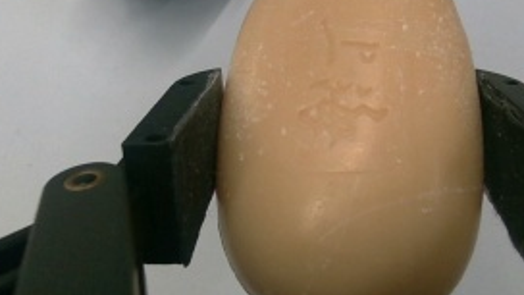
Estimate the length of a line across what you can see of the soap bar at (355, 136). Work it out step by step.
Physical span ≈ 5.7 cm
Edges: (220, 129), (479, 143)
Span in pixels = sqrt((479 - 220)^2 + (143 - 129)^2) = 259 px
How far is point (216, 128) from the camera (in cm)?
9.8
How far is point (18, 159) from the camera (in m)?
0.229
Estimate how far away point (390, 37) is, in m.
0.090
